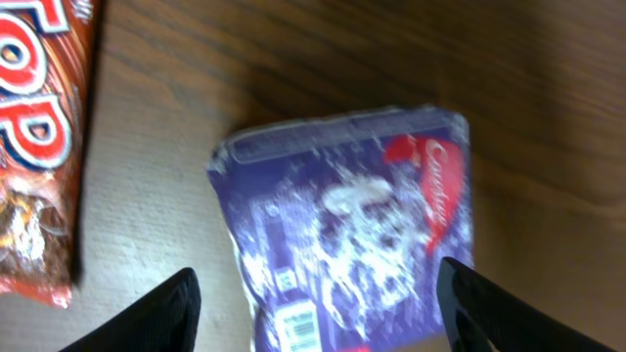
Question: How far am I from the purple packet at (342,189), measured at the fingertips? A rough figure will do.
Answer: About 5 centimetres from the purple packet at (342,189).

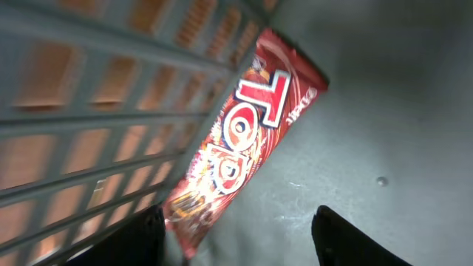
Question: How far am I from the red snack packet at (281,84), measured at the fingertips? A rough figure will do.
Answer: About 9 centimetres from the red snack packet at (281,84).

